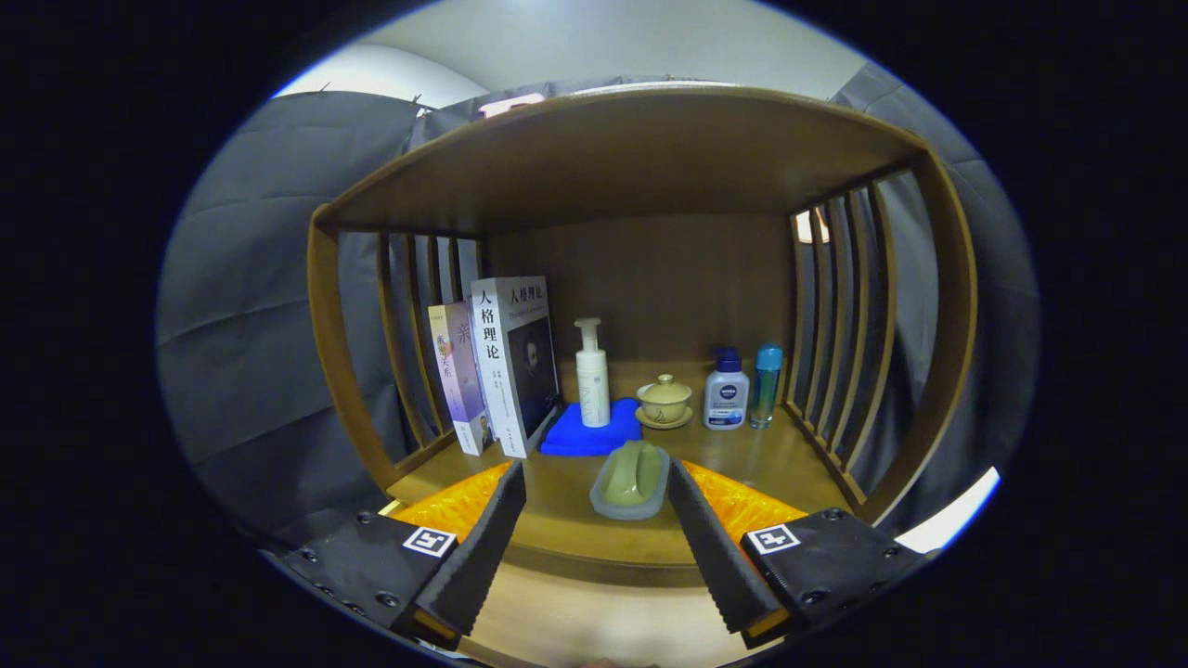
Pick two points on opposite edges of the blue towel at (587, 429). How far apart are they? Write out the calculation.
Real size ≈ 12.8 cm
Edges: (547, 433), (639, 424)
Apparent size = √((639 − 547)² + (433 − 424)²) = 92 px
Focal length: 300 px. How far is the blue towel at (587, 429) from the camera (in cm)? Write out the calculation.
Distance = focal length × real size / apparent size = 300 × 12.8 / 92 = 41.7 cm
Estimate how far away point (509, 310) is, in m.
0.35
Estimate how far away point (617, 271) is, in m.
0.47
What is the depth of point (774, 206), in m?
0.33
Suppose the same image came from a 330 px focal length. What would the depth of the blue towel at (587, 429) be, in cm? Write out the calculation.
Distance = focal length × real size / apparent size = 330 × 12.8 / 92 = 45.9 cm
